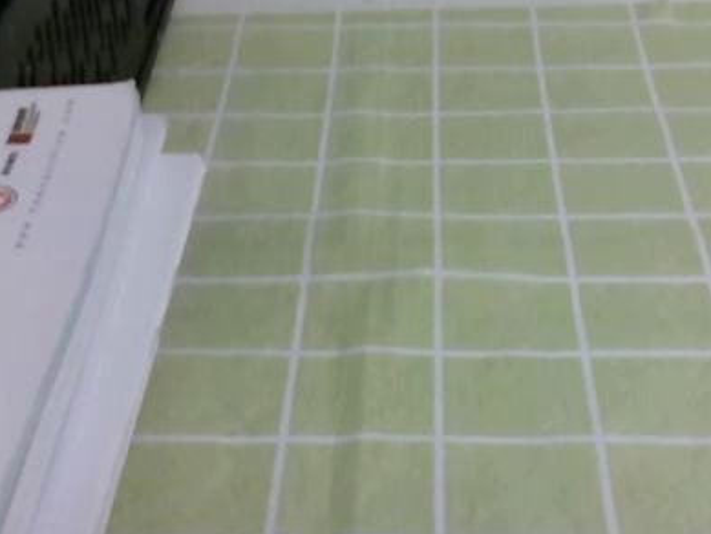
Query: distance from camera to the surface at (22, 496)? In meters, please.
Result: Estimated at 0.186 meters.
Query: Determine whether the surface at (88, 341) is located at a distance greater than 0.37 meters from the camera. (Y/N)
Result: N.
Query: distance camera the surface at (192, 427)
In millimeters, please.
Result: 330 millimeters.
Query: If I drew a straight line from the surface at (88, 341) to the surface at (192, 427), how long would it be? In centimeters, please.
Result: Best guess: 11.5 centimeters.
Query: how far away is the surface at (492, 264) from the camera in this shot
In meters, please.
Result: Close to 0.384 meters.
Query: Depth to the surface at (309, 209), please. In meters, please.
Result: I'd say 0.412 meters.
